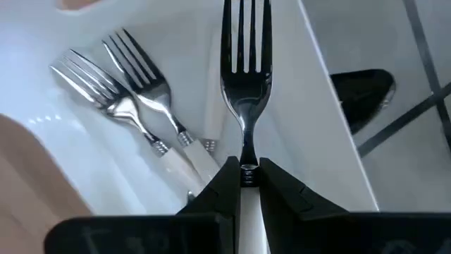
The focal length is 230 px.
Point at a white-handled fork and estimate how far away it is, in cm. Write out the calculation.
Position in the image: (101, 89)
Opposite edges: (63, 56), (199, 176)
Size in the image = √((199 - 63)² + (176 - 56)²) = 181 px
Physical size ≈ 12.7 cm
Depth = focal length × physical size / size in the image = 230 × 12.7 / 181 = 16.1 cm
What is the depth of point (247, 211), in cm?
9.8
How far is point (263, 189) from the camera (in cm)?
8.9
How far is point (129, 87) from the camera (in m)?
0.16
